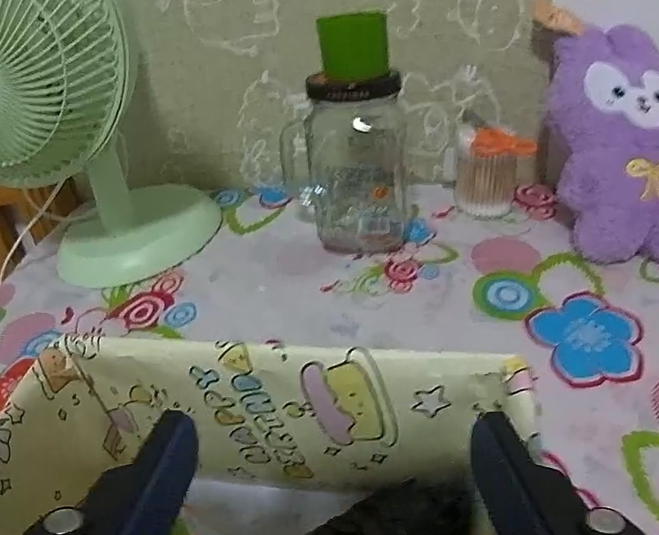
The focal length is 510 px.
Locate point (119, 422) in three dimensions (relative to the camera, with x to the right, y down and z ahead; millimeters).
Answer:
(-100, 73, 218)

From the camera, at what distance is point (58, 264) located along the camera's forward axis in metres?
0.45

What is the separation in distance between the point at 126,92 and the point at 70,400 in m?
0.22

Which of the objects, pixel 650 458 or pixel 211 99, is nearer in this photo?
pixel 650 458

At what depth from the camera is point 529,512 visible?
0.251ft

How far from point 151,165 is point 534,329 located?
453 mm

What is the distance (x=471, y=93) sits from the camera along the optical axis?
463 mm

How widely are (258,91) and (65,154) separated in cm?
22.4

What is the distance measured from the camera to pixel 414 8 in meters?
0.43

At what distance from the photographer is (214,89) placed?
0.50m

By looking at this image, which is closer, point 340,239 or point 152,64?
point 340,239

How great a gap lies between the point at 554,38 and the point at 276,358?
0.41 m

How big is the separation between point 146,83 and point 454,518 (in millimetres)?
510

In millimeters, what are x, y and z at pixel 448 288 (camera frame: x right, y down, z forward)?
(87, 15, 363)

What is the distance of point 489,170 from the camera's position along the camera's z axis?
41.7 cm

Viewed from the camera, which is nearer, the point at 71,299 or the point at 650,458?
the point at 650,458

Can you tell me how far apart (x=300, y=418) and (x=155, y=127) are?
444mm

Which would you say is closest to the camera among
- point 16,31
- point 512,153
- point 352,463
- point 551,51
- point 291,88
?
point 352,463

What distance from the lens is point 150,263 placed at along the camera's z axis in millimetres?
423

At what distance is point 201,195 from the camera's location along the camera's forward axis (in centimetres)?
50.4

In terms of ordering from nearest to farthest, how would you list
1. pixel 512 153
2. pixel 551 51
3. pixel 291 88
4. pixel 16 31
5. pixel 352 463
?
1. pixel 352 463
2. pixel 16 31
3. pixel 512 153
4. pixel 551 51
5. pixel 291 88

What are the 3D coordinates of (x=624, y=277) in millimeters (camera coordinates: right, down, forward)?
(232, 6, 350)

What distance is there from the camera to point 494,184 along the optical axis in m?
0.42
